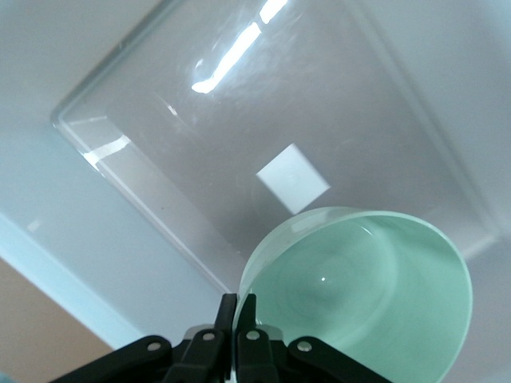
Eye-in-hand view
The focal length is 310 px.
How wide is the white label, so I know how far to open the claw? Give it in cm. approx. 4.5cm
